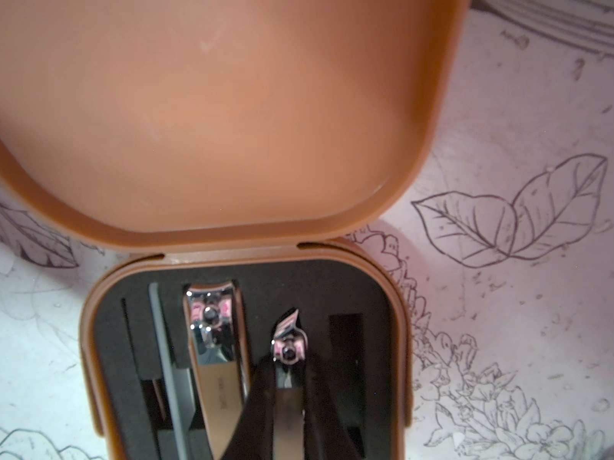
How far into the scene is the small nail clipper near (287,346), counting from the camera? In meters, please. Answer: That's 0.087 meters.
The grey file near (164,338) is how far from the camera? In meters, please. Answer: The depth is 0.083 meters.
At what distance from the camera does the large nail clipper near (212,331) appear? In meters, please. Answer: The depth is 0.082 meters.
